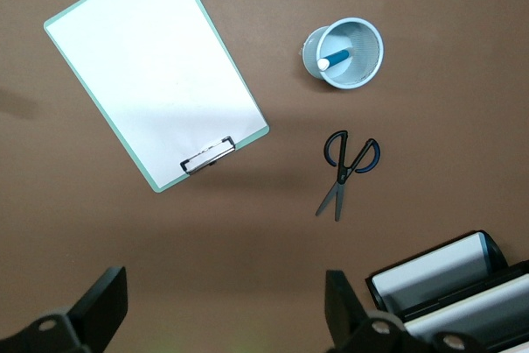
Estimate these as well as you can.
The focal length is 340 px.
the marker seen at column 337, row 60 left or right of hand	right
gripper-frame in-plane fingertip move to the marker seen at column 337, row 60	14.5 centimetres to the right; 16.1 centimetres up
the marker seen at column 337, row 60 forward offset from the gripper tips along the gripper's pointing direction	37.1 centimetres
